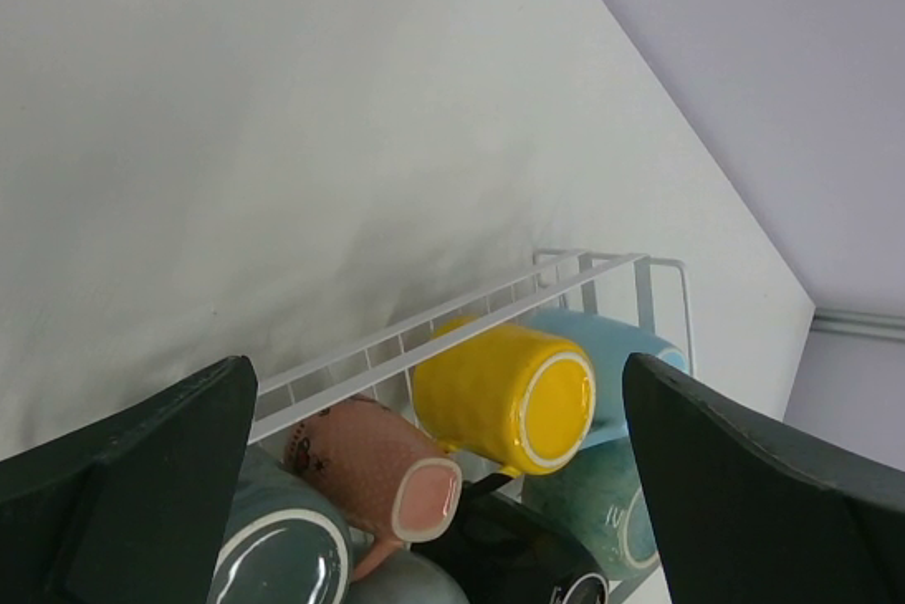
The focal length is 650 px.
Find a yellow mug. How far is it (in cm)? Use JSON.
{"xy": [510, 397], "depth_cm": 35.7}
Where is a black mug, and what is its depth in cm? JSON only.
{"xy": [531, 583], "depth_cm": 36.6}
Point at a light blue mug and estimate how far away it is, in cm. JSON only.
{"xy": [609, 340], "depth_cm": 42.7}
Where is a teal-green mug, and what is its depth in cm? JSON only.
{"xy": [594, 497], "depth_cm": 44.4}
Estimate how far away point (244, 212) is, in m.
0.38
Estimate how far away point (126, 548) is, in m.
0.09
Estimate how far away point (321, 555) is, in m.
0.28
